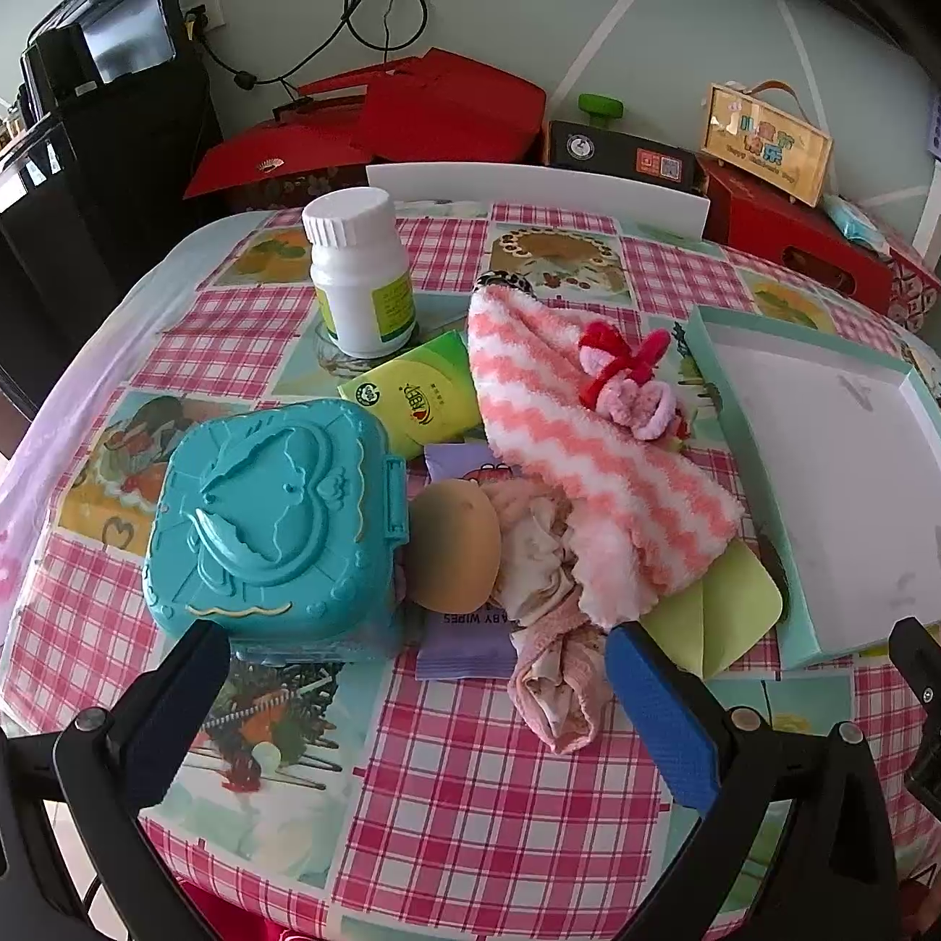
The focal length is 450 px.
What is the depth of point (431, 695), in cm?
17.1
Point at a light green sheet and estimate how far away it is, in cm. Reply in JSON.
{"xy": [723, 614], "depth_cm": 15.2}
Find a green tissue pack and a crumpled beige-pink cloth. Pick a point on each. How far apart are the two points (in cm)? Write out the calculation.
Green tissue pack: at (418, 402), depth ≈ 20.4 cm
Crumpled beige-pink cloth: at (551, 623), depth ≈ 14.5 cm
Difference in the image plane ≈ 9.9 cm
Depth difference = 20.4 − 14.5 = 5.9 cm
Straight-line distance = √(difference in the image plane² + depth difference²) = √(9.9² + 5.9²) = 11.5 cm
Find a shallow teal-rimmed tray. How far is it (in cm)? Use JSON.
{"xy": [772, 522], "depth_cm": 16.2}
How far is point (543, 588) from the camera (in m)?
0.15
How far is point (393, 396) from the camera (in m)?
0.20
